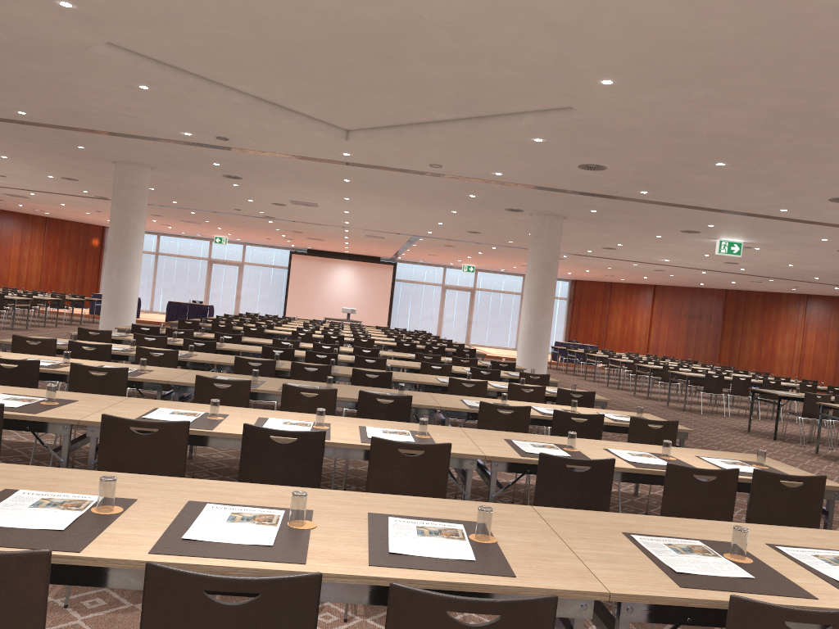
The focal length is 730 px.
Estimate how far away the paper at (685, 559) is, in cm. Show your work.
Endpoints: (632, 535), (753, 577)
True size ≈ 46.9 cm
Apparent size = √((753 - 632)² + (577 - 535)²) = 128 px
Depth = focal length × true size / apparent size = 730 × 46.9 / 128 = 267.5 cm
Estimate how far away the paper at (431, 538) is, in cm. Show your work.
Endpoints: (388, 534), (470, 544)
True size ≈ 29.0 cm
Apparent size = √((470 - 388)² + (544 - 534)²) = 83 px
Depth = focal length × true size / apparent size = 730 × 29.0 / 83 = 255.1 cm
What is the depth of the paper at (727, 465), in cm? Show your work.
Endpoints: (699, 458), (755, 467)
True size ≈ 36.8 cm
Apparent size = √((755 - 699)² + (467 - 458)²) = 57 px
Depth = focal length × true size / apparent size = 730 × 36.8 / 57 = 471.3 cm
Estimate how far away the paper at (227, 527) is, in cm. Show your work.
Endpoints: (182, 538), (284, 512)
True size ≈ 36.1 cm
Apparent size = √((284 - 182)² + (538 - 512)²) = 105 px
Depth = focal length × true size / apparent size = 730 × 36.1 / 105 = 251.0 cm
